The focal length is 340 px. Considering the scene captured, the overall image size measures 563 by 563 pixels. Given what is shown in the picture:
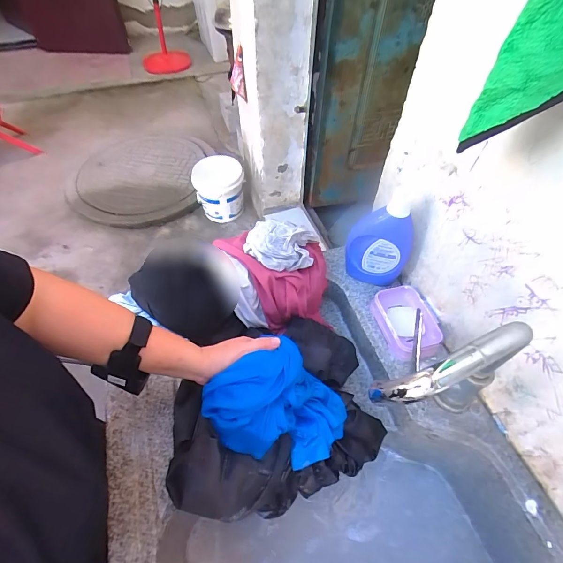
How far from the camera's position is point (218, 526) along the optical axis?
0.570 metres

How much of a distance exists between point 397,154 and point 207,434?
1.737 ft

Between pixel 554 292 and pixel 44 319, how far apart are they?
55.6 centimetres

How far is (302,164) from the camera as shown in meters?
1.687

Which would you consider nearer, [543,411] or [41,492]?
[41,492]

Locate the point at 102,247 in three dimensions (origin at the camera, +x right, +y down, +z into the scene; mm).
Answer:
(-991, -186, 1868)

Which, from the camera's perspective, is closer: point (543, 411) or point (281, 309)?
point (543, 411)

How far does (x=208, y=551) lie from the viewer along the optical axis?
1.799 feet

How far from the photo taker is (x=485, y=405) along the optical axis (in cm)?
51.4

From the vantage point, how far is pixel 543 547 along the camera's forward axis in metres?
0.419

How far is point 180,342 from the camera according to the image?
453 millimetres

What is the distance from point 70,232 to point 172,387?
1833 millimetres

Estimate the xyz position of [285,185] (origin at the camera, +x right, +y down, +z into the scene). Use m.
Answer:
(0.024, -0.506, 1.782)

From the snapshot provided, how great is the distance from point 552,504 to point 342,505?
303mm

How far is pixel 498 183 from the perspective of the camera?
40.5cm

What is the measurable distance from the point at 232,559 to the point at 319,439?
0.974 ft

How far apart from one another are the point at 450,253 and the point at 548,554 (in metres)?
0.398

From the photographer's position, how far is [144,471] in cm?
46.5

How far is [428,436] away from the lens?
1.677 feet

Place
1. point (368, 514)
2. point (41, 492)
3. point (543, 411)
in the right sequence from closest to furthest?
1. point (41, 492)
2. point (543, 411)
3. point (368, 514)

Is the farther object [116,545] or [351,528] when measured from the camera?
[351,528]

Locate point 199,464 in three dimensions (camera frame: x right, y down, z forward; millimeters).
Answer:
(-102, 226, 418)

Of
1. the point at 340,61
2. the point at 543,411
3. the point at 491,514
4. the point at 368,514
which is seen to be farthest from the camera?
the point at 340,61
